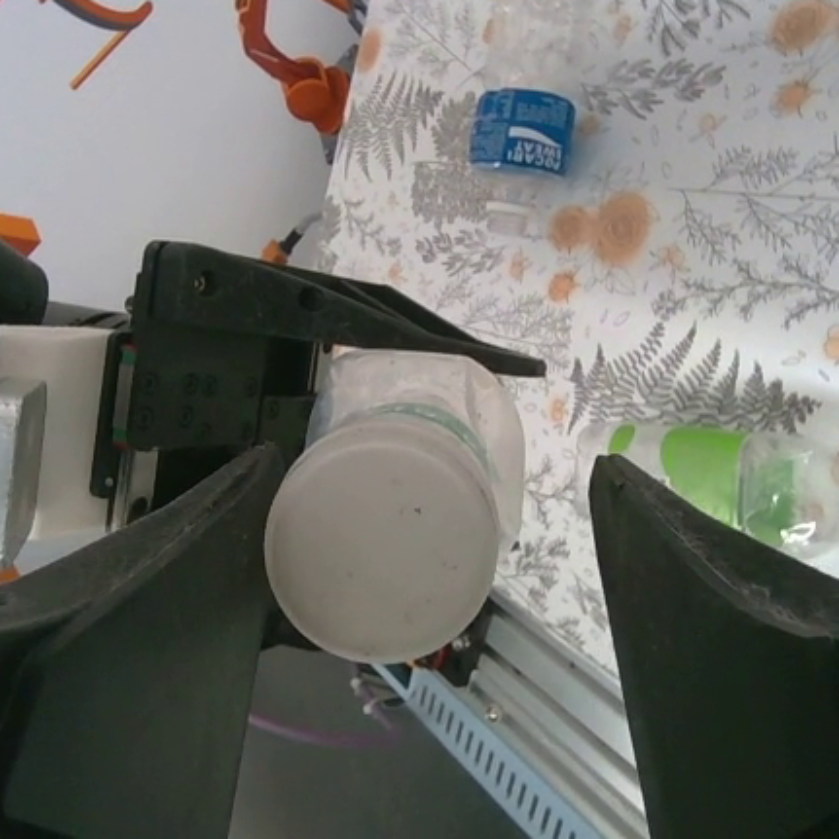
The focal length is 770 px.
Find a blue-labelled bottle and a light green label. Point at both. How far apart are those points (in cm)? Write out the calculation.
Blue-labelled bottle: at (520, 125), depth ≈ 46.9 cm
Light green label: at (734, 475), depth ≈ 34.2 cm
Difference across the image ≈ 21.4 cm
Depth difference = 46.9 - 34.2 = 12.7 cm
Straight-line distance = √(difference across the image² + depth difference²) = √(21.4² + 12.7²) = 24.9 cm
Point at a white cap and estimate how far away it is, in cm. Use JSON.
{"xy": [394, 538], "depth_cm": 12.5}
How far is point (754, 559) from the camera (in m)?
0.091
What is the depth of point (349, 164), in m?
0.724
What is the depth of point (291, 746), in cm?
71.3
